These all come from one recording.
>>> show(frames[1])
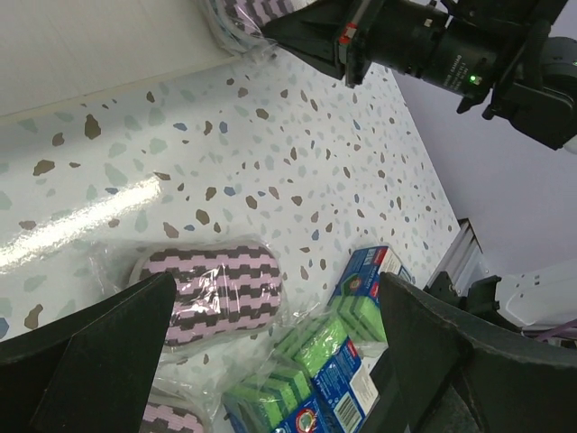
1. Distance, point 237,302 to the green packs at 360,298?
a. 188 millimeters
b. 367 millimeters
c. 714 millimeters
a.
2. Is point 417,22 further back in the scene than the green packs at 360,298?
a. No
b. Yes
a.
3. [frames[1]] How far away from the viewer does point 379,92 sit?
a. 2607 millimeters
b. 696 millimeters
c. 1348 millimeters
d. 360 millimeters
b.
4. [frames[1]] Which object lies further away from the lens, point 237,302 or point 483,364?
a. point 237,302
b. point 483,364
a.
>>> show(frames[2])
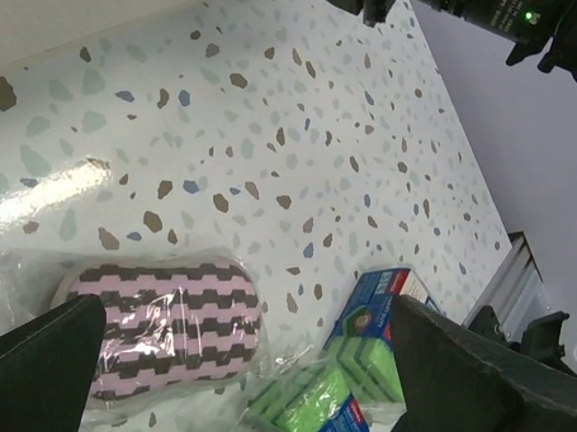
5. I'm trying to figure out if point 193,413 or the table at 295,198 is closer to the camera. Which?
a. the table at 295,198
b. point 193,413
b.
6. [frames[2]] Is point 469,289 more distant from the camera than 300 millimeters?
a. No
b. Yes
b.
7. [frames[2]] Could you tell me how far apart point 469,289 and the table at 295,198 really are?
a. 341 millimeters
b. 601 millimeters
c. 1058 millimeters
a.
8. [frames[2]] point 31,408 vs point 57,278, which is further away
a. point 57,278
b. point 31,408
a.
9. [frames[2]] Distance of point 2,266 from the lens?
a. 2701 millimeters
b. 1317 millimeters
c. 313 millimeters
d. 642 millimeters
c.
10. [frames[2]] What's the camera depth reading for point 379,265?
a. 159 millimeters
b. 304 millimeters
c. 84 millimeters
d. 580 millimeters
d.
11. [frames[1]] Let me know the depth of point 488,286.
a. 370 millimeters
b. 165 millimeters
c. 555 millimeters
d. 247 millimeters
c.
